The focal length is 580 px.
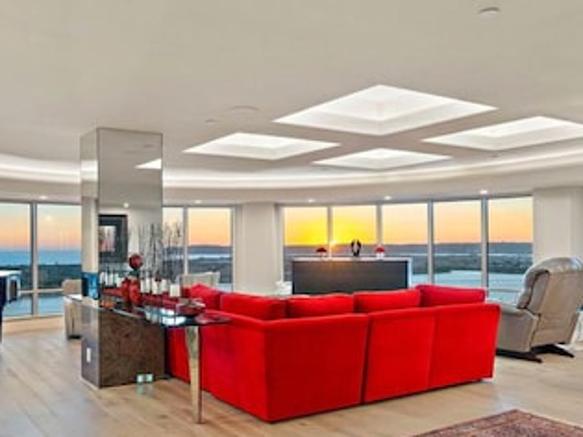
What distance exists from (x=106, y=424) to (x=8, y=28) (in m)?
2.86

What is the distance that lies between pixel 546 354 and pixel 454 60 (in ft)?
16.2

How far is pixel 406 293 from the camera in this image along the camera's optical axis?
5.49m

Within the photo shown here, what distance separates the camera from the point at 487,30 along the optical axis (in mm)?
3472

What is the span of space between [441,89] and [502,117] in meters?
1.32

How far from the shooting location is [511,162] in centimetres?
860

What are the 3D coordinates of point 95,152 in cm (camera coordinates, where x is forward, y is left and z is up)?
(558, 194, 64)

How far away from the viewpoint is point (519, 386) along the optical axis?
575 cm

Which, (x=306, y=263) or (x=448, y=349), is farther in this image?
(x=306, y=263)

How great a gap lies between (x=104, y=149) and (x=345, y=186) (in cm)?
549

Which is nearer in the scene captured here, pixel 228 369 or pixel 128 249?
pixel 228 369

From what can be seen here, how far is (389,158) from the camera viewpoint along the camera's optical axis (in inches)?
351

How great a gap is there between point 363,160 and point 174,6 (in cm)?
619

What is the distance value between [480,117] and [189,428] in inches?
151

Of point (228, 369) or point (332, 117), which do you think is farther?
point (332, 117)

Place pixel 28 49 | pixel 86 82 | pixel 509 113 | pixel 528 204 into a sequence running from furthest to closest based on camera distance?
pixel 528 204, pixel 509 113, pixel 86 82, pixel 28 49

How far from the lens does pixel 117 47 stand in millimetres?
3489

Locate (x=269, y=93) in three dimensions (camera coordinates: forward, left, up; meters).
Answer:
(4.58, 0.19, 0.96)

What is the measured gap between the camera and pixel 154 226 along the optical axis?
19.1 ft

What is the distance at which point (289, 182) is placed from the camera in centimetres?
1062

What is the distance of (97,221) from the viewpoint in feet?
18.0

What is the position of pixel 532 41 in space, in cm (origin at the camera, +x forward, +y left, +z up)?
(368, -141, 104)

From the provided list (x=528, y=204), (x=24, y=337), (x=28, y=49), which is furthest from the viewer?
(x=528, y=204)
